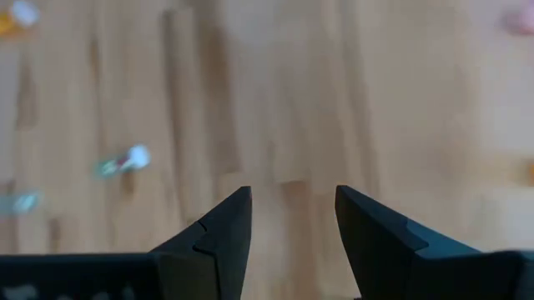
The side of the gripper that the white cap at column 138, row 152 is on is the left.
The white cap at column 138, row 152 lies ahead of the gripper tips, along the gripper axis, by 215 millimetres.
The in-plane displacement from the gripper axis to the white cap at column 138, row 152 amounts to 179 millimetres left and 64 millimetres down.
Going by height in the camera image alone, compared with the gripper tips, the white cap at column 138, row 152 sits higher.
